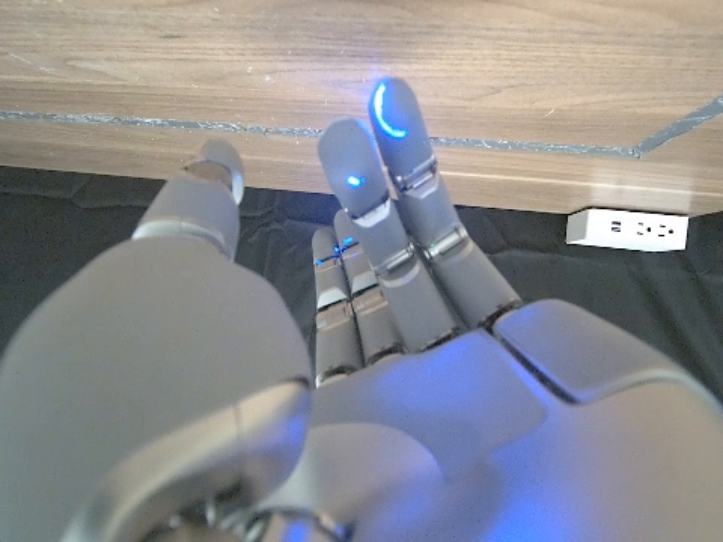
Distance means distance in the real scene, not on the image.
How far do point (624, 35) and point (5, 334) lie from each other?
1.010m

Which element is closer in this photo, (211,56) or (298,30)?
(298,30)

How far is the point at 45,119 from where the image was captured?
40.6cm

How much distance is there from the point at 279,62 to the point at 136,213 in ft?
1.900

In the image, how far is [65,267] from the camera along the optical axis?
687mm

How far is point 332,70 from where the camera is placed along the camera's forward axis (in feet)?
0.760

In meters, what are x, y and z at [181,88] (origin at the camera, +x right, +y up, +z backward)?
(-0.147, 0.138, -0.288)

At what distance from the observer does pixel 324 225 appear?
1.999 feet

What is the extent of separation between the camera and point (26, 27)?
235 millimetres

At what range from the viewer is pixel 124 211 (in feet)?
2.223

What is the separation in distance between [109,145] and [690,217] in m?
0.832

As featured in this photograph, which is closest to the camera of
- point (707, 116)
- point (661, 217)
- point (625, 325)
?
point (707, 116)

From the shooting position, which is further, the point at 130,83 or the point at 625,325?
the point at 625,325

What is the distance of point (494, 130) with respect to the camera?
28.6 centimetres

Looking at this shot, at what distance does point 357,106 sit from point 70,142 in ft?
1.480

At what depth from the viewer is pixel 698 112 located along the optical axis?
0.725ft

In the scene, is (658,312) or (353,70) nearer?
(353,70)

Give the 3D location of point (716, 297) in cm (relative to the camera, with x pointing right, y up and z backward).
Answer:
(52.6, -3.6, -47.1)

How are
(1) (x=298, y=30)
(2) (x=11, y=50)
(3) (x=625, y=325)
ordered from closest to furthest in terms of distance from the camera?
(1) (x=298, y=30), (2) (x=11, y=50), (3) (x=625, y=325)

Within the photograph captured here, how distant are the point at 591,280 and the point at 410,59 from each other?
0.493 m

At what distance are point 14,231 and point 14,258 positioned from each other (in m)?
0.050

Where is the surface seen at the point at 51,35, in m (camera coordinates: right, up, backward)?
(-0.204, 0.143, -0.238)

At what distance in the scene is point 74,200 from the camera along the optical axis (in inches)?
27.44
